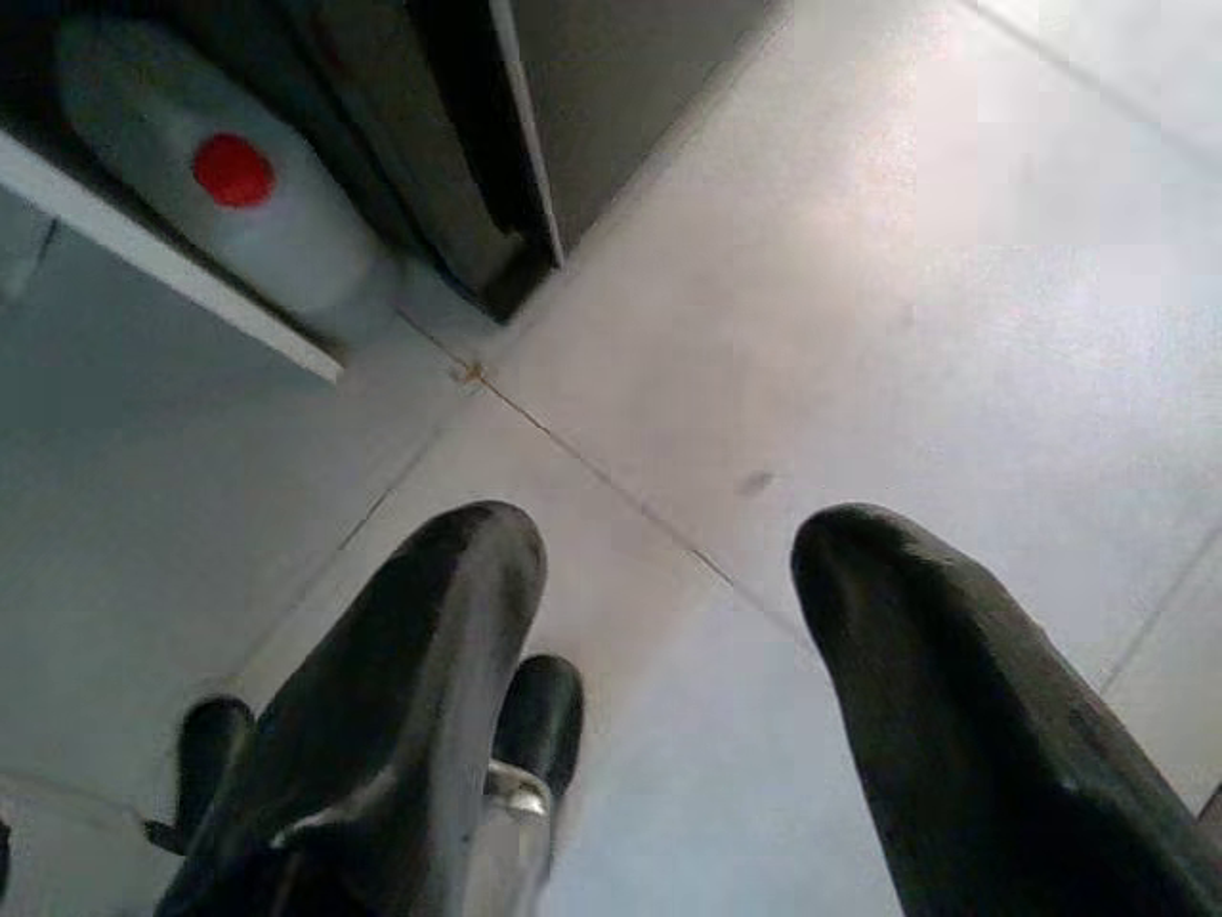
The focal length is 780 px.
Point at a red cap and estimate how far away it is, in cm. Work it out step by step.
Pixel: (235, 172)
Edge pixels: (211, 195), (257, 149)
Apparent size = sqrt((257 - 211)**2 + (195 - 149)**2) = 65 px
Physical size ~ 4.1 cm
Depth = focal length * physical size / apparent size = 780 * 4.1 / 65 = 49.2 cm
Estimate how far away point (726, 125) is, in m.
0.72
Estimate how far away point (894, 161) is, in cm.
71.3
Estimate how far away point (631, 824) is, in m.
0.64
